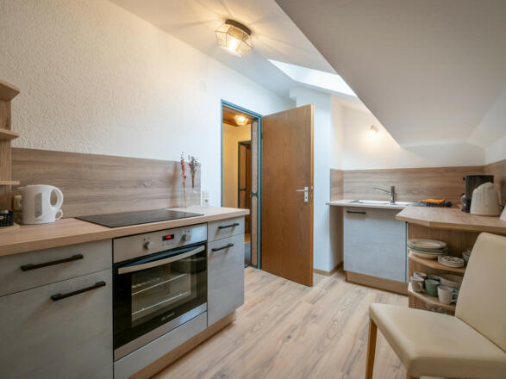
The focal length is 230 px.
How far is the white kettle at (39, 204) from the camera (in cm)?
136.0
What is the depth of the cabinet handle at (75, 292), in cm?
101.3
